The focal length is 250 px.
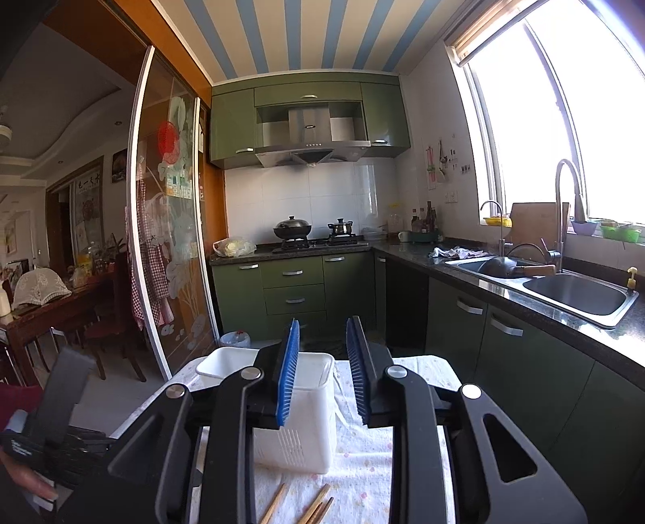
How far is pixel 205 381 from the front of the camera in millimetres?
221

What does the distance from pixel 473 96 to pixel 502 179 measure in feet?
2.030

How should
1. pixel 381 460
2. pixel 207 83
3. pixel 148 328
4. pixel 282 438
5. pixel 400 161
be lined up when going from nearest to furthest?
pixel 282 438
pixel 381 460
pixel 148 328
pixel 207 83
pixel 400 161

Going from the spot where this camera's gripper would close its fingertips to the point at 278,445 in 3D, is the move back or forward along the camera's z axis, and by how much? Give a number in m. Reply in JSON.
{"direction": "forward", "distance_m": 0.096}

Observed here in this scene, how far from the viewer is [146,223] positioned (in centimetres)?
103.5

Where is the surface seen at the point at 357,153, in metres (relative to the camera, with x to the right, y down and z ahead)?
(0.325, -0.993, 2.009)

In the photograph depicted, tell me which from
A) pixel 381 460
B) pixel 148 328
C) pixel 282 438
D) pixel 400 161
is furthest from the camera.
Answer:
pixel 400 161

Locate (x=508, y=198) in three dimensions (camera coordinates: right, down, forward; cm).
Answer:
(114.9, -41.3, 115.5)

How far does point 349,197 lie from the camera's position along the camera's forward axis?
7.745 feet

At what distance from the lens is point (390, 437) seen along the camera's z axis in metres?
0.281

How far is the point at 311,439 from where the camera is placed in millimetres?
212

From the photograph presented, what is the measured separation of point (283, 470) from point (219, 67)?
2.396 metres

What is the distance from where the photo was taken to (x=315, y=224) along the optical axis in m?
2.373

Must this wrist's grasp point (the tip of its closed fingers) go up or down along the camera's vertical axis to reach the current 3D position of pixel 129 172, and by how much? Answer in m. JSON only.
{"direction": "up", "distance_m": 0.473}

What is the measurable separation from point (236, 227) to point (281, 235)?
0.594 metres

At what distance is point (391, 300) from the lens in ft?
5.105

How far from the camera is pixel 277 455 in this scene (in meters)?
0.231

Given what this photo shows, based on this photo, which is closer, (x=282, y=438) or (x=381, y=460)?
(x=282, y=438)

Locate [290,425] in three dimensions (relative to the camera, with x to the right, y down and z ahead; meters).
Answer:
(-0.030, 0.159, 0.212)

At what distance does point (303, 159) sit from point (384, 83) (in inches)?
42.69

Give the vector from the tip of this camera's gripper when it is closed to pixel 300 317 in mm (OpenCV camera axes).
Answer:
(-162, 365, 1824)

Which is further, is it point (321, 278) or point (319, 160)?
point (319, 160)

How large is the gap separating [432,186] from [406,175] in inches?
16.69

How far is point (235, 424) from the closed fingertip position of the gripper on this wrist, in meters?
0.080

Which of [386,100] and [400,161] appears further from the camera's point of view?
[400,161]

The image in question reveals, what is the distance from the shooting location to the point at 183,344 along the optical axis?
4.261ft

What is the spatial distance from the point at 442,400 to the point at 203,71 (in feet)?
7.794
